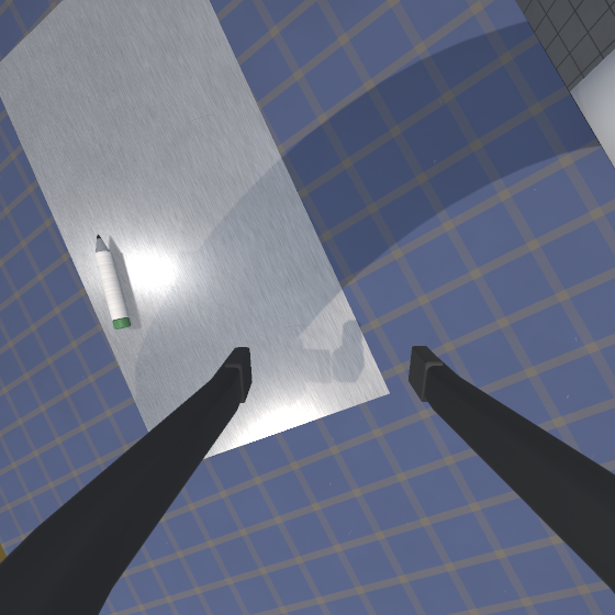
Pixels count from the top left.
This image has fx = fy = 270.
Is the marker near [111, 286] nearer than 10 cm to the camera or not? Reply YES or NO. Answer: NO
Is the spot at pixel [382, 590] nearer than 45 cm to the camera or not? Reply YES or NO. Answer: YES
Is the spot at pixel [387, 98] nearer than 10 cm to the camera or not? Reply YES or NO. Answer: NO
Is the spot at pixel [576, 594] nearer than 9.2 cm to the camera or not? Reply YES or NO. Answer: NO
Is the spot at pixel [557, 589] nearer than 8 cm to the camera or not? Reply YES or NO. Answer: NO
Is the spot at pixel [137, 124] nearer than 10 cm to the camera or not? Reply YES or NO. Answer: NO
